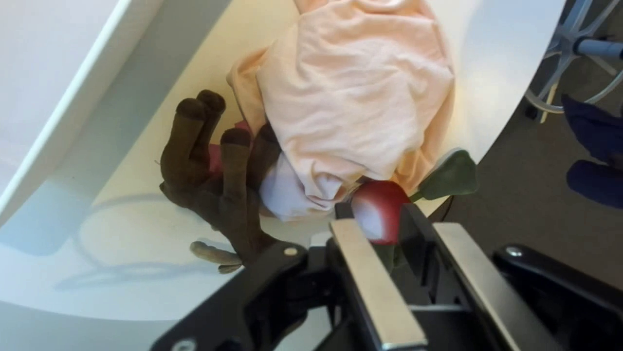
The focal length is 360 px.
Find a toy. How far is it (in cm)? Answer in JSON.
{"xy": [231, 181], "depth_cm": 32.7}
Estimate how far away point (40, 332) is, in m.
0.499
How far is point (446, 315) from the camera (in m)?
0.092
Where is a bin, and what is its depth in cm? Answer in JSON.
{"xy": [68, 105], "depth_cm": 23.4}
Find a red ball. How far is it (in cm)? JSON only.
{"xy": [382, 209], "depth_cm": 44.0}
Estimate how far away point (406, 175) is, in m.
0.455
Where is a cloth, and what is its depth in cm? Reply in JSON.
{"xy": [355, 92], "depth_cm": 32.9}
